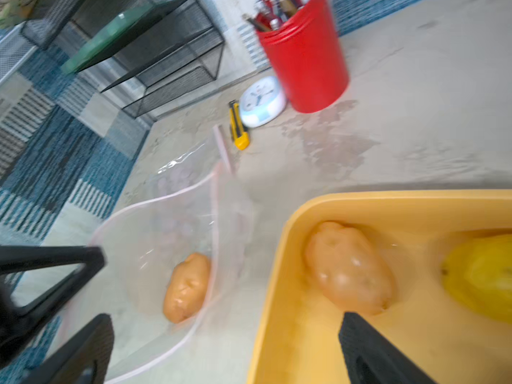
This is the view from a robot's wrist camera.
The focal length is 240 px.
In normalised coordinates running from -1 at the right edge to +1 at the left edge, is the tray near <474, 352>'s horizontal coordinate positive or negative? -> negative
If the next step is backing off from the tan potato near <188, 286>, which way, left or right in the camera image, should the gripper head? -> right
Pushing it toward the image centre, which direction does the tray near <474, 352> go: left or right? -> left
As the wrist camera sees it, which direction, left or right, brings the gripper toward contact with the tan potato? -> left
